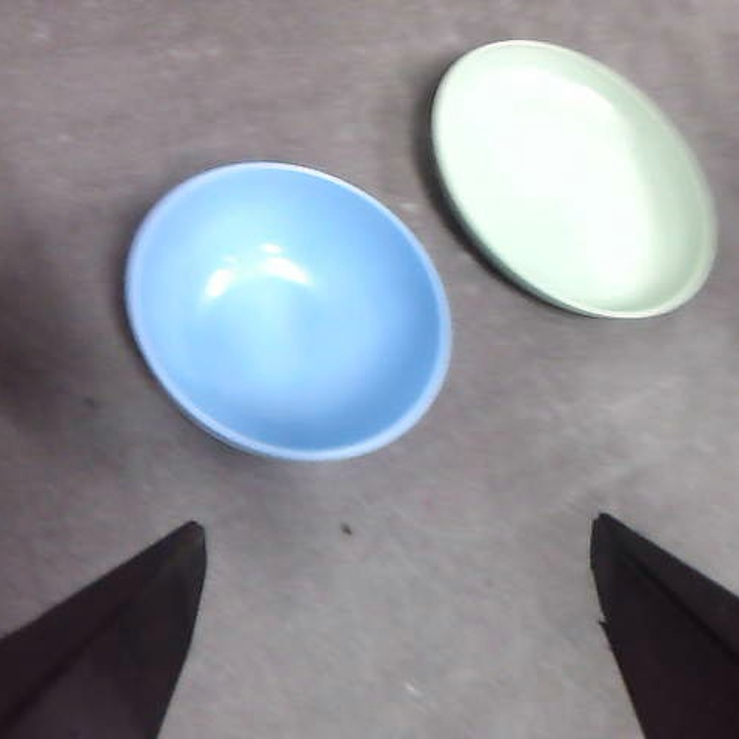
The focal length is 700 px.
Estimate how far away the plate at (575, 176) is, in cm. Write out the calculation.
Real size ≈ 20.5 cm
Edges: (452, 64), (687, 299)
Size in the image = sqrt((687 - 452)^2 + (299 - 64)^2) = 332 px
Depth = focal length * real size / size in the image = 700 * 20.5 / 332 = 43.2 cm
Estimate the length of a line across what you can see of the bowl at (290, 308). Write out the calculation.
Real size ≈ 13.9 cm
Edges: (127, 310), (448, 310)
Size in the image = 448 - 127 = 321 px
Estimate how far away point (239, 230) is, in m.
0.326
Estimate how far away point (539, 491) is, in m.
0.371
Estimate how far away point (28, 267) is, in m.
0.312
